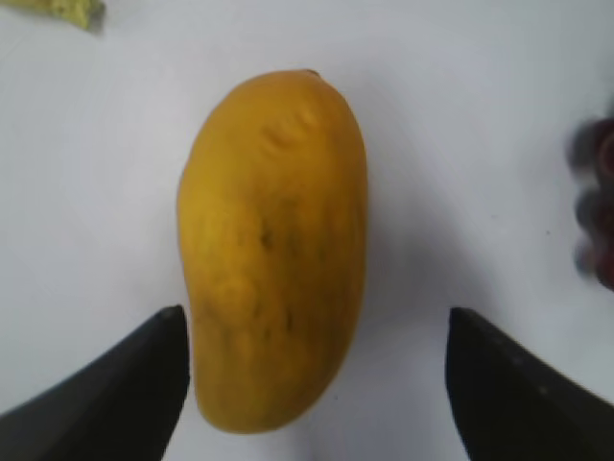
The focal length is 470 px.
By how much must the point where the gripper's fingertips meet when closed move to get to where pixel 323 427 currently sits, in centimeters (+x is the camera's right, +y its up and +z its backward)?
(0.3, -5.3, -7.3)

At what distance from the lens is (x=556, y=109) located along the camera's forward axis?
0.601ft

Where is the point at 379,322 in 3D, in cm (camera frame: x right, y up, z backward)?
(2.8, -4.2, -18.9)

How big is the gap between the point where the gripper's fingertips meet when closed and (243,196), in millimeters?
43

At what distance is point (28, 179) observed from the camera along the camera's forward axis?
181mm

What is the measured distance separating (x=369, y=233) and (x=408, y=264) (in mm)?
20

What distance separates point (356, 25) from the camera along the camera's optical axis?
17.8cm

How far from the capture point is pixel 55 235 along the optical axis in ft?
0.601

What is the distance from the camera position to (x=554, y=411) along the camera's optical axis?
0.243 feet

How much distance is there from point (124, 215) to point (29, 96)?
0.056m

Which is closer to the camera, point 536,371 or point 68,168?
point 536,371

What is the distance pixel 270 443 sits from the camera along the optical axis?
19.4 centimetres

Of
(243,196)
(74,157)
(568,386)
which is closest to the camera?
(568,386)

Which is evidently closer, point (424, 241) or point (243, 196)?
point (243, 196)

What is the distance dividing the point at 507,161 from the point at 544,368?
113 millimetres

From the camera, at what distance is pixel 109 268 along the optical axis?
18.4 cm

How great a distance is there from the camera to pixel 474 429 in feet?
0.338

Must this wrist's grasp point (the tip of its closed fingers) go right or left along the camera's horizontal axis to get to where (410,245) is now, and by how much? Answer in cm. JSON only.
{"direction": "right", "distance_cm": 3.8}

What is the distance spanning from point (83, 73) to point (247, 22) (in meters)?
0.064

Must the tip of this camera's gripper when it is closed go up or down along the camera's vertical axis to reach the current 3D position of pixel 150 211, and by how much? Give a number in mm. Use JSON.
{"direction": "up", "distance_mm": 35}

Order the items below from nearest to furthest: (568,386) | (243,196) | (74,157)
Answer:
(568,386) → (243,196) → (74,157)

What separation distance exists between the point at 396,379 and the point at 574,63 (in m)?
0.141

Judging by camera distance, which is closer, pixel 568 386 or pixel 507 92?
pixel 568 386

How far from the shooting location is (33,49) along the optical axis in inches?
6.95

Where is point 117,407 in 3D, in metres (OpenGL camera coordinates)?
(-0.033, -0.033, -0.082)

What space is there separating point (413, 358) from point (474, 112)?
100 mm

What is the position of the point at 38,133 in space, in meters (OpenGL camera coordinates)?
(-0.102, 0.031, -0.179)
